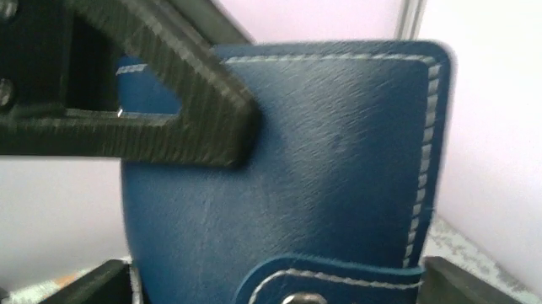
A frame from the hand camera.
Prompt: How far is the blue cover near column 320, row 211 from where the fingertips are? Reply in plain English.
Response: The gap between the jaw tips and the blue cover near column 320, row 211 is about 33 mm.

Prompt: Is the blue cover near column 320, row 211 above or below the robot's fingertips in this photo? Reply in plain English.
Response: The blue cover near column 320, row 211 appears above the robot's fingertips in the photo.

